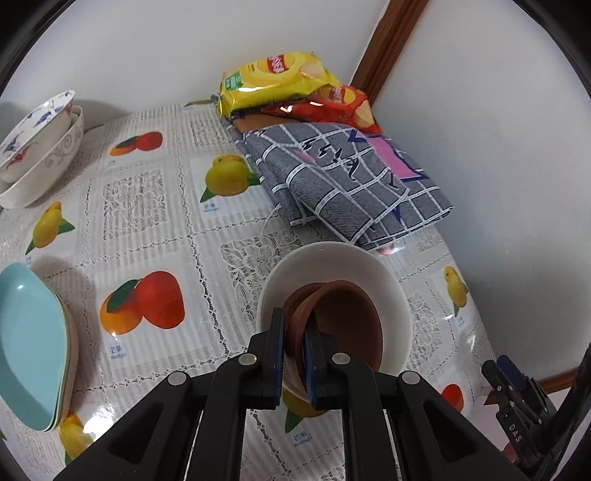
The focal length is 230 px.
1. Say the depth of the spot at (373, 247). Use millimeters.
234
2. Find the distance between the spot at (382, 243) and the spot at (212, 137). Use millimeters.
268
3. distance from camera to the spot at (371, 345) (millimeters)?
117
